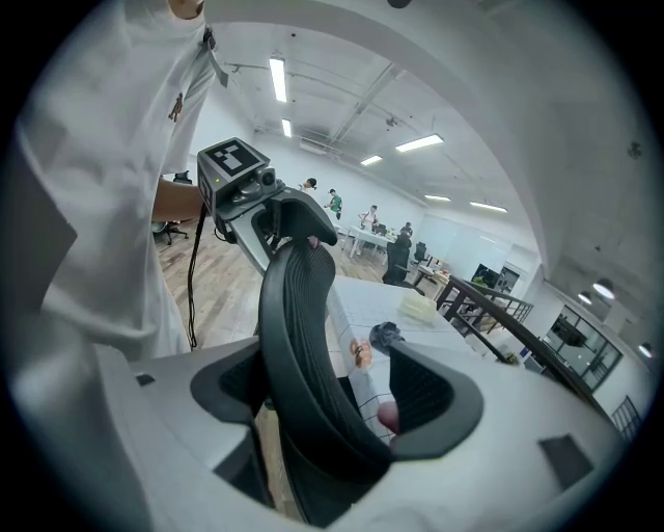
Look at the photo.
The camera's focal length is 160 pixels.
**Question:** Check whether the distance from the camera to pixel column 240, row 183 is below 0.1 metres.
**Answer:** No

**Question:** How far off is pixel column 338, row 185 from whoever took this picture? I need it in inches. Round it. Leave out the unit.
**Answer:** 202

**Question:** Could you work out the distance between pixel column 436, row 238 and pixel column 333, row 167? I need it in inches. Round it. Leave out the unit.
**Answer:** 181

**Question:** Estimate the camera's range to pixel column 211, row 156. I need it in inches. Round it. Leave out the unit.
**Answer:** 6

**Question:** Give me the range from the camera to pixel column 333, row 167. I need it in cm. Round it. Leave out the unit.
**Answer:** 492

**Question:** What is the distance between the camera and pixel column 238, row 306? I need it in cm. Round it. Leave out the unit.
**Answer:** 139

